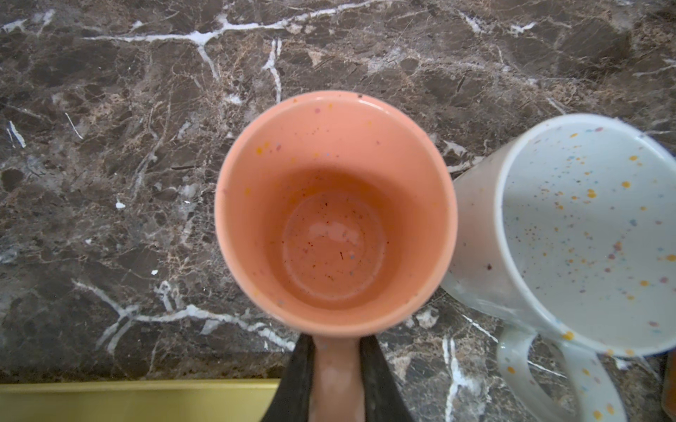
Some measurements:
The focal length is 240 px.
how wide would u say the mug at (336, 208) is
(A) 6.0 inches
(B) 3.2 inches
B

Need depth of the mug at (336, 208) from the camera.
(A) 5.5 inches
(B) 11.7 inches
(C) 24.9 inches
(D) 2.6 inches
A

